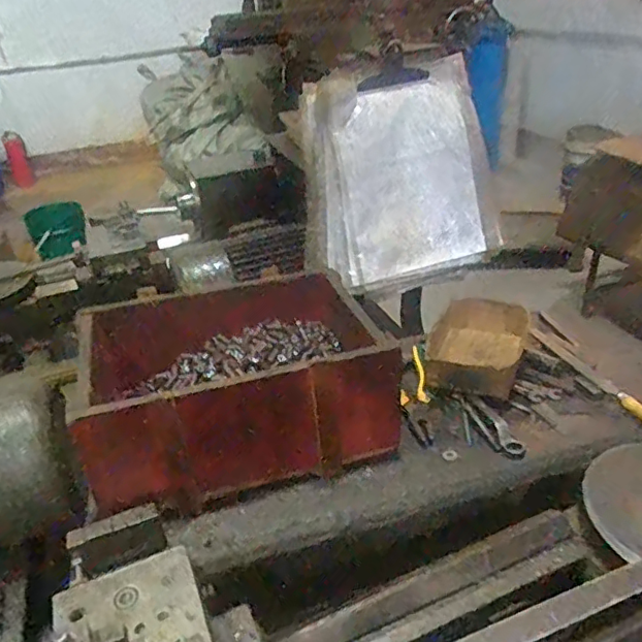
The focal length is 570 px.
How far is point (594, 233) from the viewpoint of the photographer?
8.311 ft

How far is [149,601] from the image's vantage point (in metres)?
0.47

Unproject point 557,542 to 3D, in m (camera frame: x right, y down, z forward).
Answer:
(0.239, 0.223, 0.580)

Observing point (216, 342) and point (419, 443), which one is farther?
point (216, 342)

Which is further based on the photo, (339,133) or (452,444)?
(339,133)

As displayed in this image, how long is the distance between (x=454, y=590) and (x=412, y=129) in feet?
2.04

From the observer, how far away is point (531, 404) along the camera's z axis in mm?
784

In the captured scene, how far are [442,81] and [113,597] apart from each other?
0.77 metres

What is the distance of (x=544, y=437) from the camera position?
0.73 m

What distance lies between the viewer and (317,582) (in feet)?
2.08

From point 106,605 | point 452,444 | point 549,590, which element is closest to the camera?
point 106,605

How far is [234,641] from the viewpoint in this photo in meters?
0.49

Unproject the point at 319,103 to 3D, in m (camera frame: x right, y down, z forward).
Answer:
(-0.002, -0.305, 0.806)

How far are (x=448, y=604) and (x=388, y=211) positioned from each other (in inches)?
22.11

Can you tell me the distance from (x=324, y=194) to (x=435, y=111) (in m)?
0.20

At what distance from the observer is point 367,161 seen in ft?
2.81

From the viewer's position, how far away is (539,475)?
684 millimetres

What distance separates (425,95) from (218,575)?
688 millimetres

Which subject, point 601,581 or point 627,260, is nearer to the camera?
point 601,581

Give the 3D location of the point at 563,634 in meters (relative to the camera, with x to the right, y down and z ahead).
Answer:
(0.204, 0.263, 0.483)

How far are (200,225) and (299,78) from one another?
1.811 feet

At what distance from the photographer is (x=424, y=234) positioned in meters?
0.93

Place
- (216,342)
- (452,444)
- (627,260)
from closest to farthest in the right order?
1. (452,444)
2. (216,342)
3. (627,260)
